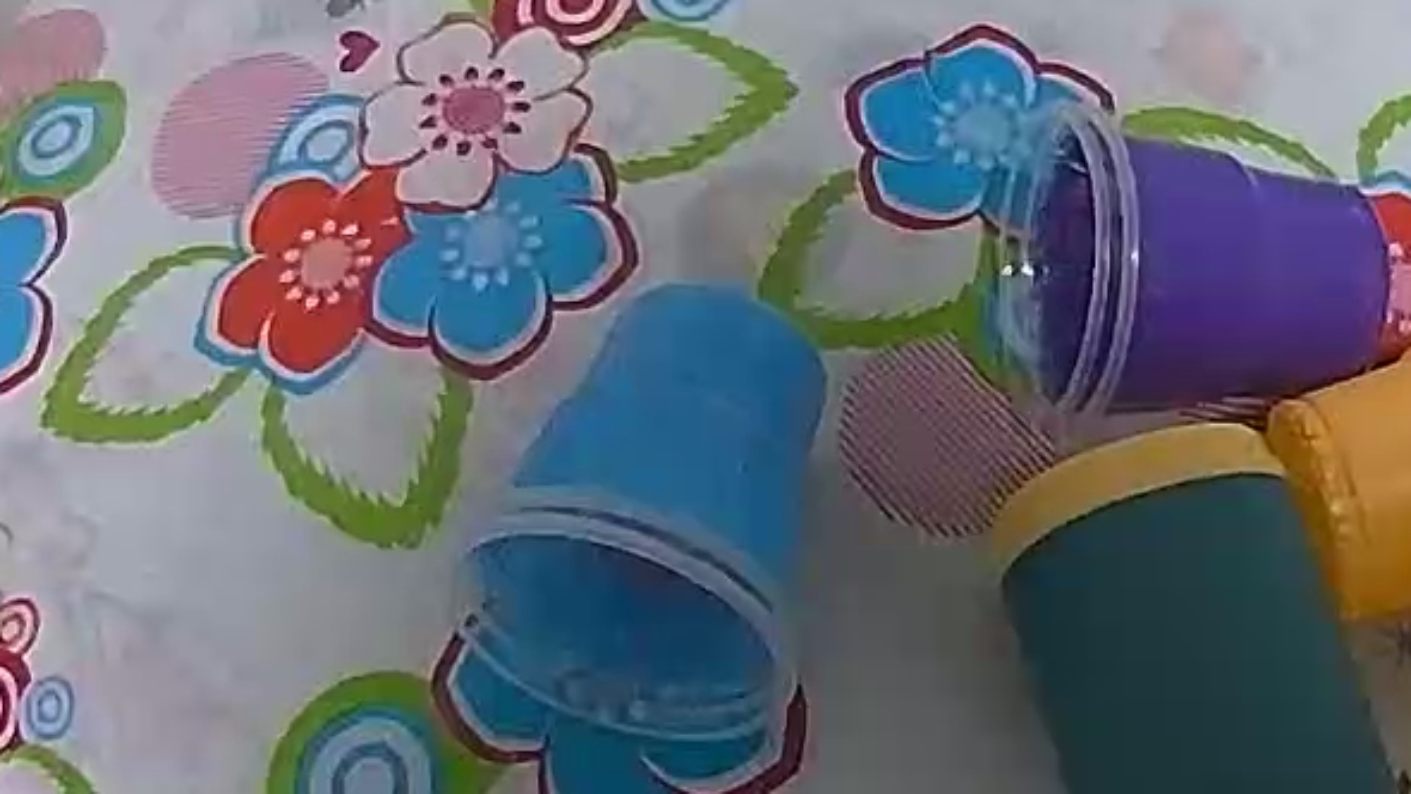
In the real world, how wide is the blue cup at (639,539)?
A. 132 mm
B. 60 mm
Answer: B. 60 mm
Need the blue cup at (639,539)'s length.
A. 101 mm
B. 47 mm
C. 220 mm
Answer: A. 101 mm
Need depth of the purple cup at (1158,271) from the camera.
A. 313 mm
B. 605 mm
Answer: A. 313 mm
